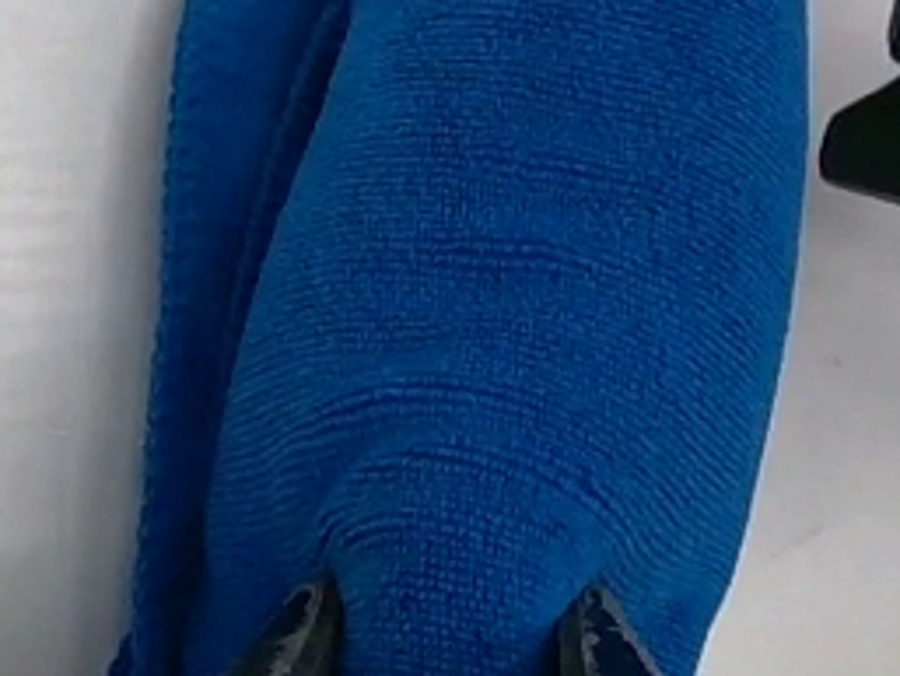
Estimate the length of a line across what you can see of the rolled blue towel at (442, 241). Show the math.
Physical size ≈ 7.9 cm
Edge pixels: (161, 201), (792, 293)
Size in pixels = √((792 − 161)² + (293 − 201)²) = 638 px
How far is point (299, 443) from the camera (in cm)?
14.1
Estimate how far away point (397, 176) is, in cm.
14.9
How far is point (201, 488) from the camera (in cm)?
16.7
